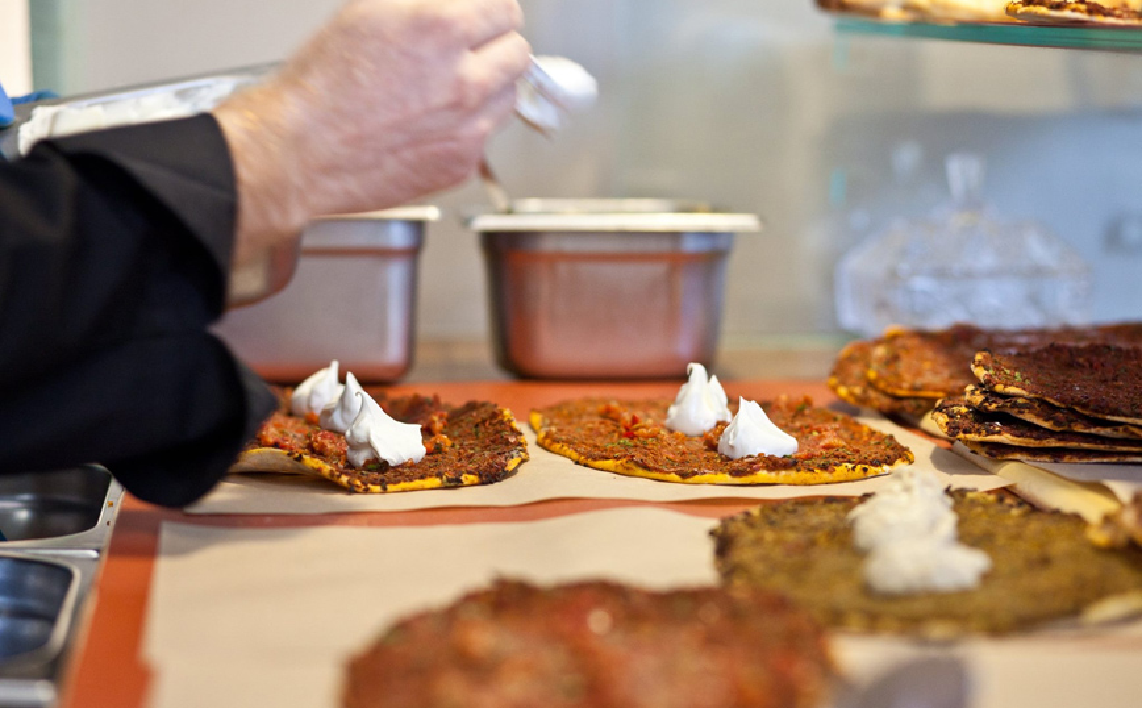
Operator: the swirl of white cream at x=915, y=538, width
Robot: ~5.0 cm
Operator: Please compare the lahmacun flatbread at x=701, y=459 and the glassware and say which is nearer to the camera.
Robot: the lahmacun flatbread
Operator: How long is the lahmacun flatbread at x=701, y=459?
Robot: ~19.3 cm
